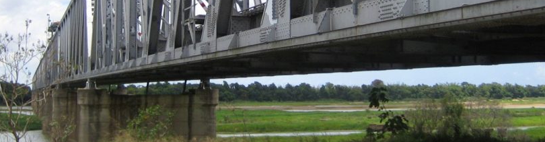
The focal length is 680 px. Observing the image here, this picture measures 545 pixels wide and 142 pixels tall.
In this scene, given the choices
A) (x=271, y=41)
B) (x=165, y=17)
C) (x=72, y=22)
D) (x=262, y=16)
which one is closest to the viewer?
(x=271, y=41)

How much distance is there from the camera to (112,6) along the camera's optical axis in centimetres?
3161

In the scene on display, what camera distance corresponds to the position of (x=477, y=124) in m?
23.1

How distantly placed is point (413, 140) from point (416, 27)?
7.94m

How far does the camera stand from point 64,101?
52.3 metres

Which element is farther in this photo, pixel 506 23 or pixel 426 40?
pixel 426 40

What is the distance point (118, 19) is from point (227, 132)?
89.7ft

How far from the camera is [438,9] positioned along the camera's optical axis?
8.00 metres

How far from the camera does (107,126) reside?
109 feet

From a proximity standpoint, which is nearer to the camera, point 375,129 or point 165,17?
point 375,129

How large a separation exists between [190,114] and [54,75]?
24290mm

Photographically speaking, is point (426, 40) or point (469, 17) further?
point (426, 40)

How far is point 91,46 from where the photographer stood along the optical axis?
38.2 metres

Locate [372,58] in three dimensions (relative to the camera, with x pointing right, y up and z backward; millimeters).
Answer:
(2406, 292, -16362)

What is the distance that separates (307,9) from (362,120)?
2276 inches

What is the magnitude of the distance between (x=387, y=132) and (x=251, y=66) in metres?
4.36

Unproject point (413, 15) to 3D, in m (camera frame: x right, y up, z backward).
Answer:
(1.73, 0.68, -8.35)

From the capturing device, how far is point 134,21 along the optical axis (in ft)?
80.7

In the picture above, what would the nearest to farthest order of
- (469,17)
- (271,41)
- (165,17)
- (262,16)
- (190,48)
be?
1. (469,17)
2. (271,41)
3. (262,16)
4. (190,48)
5. (165,17)

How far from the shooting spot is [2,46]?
22773mm

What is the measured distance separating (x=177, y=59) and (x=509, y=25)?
10561 mm

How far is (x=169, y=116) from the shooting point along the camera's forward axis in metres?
28.7

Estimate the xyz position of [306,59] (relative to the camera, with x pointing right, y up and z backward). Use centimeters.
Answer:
(82, 28, -1637)
